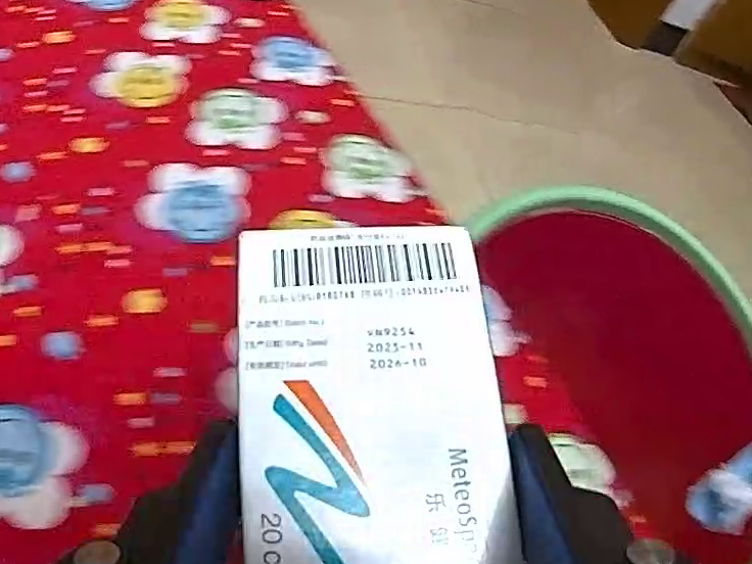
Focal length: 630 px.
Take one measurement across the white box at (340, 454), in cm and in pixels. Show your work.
True size: about 4.8 cm
Edges: (242, 461), (504, 443)
Size in the image = sqrt((504 - 242)^2 + (461 - 443)^2) = 263 px
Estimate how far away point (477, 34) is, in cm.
153.8
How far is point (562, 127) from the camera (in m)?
1.423
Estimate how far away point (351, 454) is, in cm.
10.9
